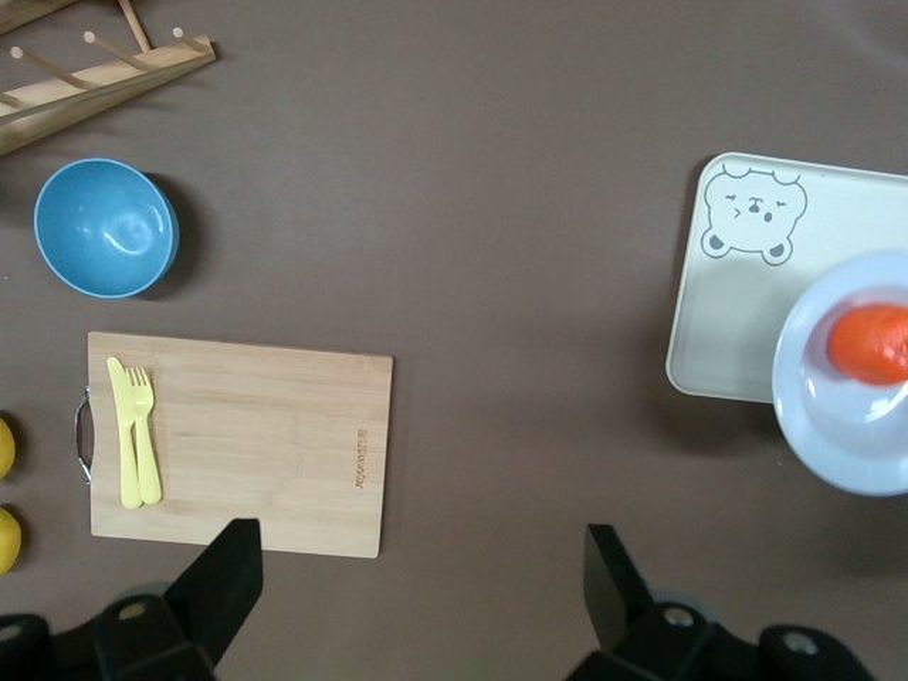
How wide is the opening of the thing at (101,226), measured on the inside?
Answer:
12.4 cm
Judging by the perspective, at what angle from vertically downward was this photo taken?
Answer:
8 deg
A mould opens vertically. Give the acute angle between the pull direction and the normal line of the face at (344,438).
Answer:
1 deg
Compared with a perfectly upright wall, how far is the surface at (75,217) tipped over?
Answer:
48 deg
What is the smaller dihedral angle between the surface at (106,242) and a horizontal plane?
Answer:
16 deg
